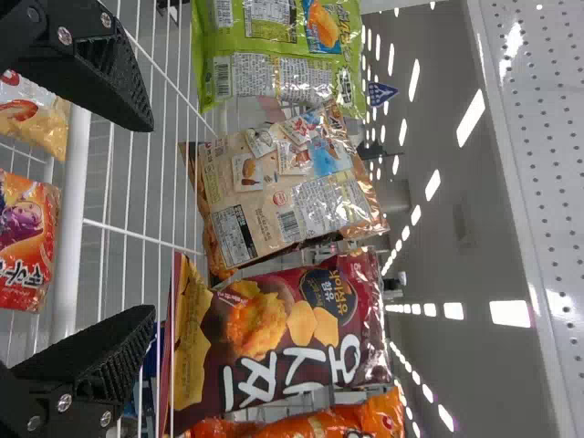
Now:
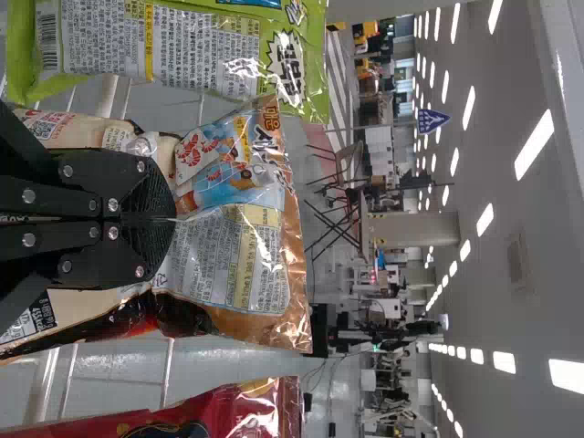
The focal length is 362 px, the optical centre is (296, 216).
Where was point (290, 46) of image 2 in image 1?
[346, 75]
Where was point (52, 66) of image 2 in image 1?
[225, 92]
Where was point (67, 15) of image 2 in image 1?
[235, 65]
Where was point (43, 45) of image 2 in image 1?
[219, 81]
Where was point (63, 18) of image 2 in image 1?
[233, 66]
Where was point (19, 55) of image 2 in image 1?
[201, 86]
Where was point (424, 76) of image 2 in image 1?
[370, 48]
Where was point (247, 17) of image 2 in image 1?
[325, 60]
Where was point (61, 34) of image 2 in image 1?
[231, 75]
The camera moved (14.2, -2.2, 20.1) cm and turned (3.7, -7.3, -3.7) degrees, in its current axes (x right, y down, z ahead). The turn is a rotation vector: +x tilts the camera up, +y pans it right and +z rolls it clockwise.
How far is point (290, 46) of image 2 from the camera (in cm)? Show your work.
Same point in image 1: (346, 75)
Lens distortion: small
With the camera's turn undone = (346, 75) rotated by (-3.7, 7.3, 3.7) degrees = (401, 103)
Parallax in x = 401 - 290 = 111 px
Pixels from centre = 401 - 296 = 105 px
Depth = (focal length * move right - pixels from centre * move ahead) / parallax = (362 * 14.2 - 105 * 20.1) / 111 = (5140.4 - 2110.5) / 111 = 3029.9 / 111 = 27.3 cm
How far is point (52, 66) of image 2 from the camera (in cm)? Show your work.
Same point in image 1: (225, 92)
Lens distortion: small
With the camera's turn undone = (225, 92) rotated by (-3.7, 7.3, 3.7) degrees = (280, 117)
Parallax in x = 280 - 52 = 228 px
Pixels from centre = 280 - 296 = -16 px
Depth = (focal length * move right - pixels from centre * move ahead) / parallax = (362 * 14.2 - (-16) * 20.1) / 228 = (5140.4 - (-321.6)) / 228 = 5462 / 228 = 24.0 cm
